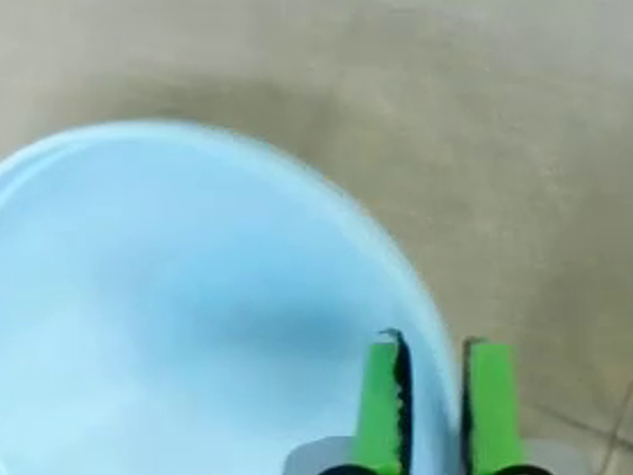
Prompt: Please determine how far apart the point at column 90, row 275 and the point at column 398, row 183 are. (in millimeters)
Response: Roughly 69 mm

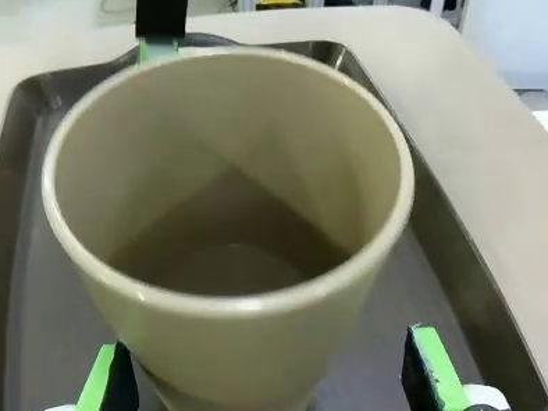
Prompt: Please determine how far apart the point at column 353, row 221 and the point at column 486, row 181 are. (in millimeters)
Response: Roughly 250 mm

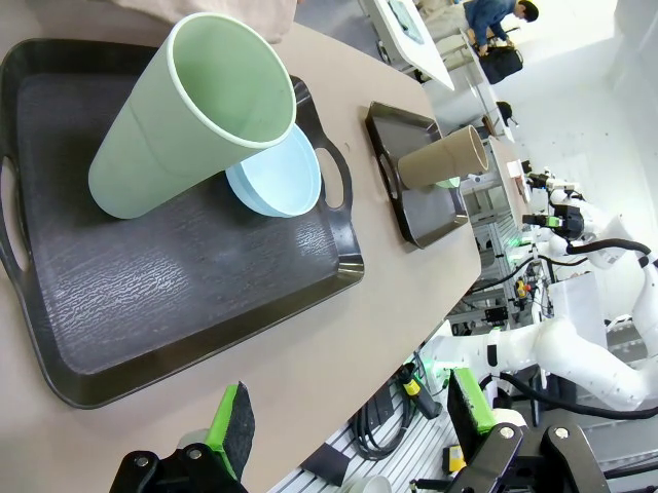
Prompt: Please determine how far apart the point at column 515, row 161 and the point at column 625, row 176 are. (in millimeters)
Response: Roughly 3588 mm

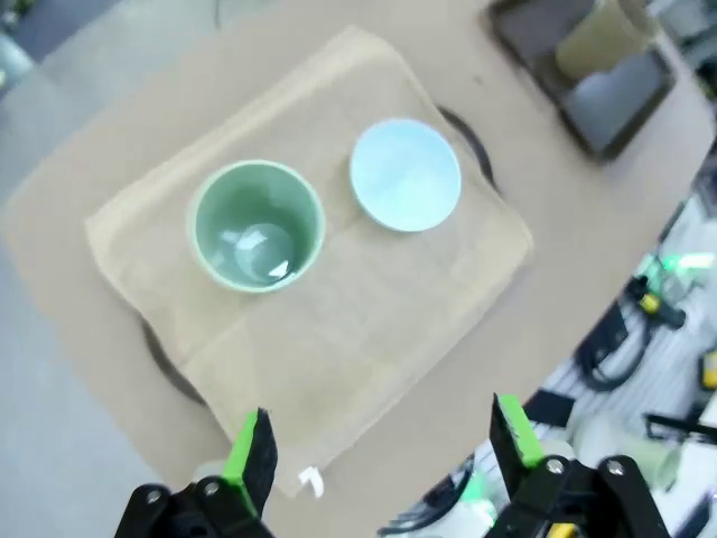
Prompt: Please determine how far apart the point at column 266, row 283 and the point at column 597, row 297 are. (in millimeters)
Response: Roughly 438 mm

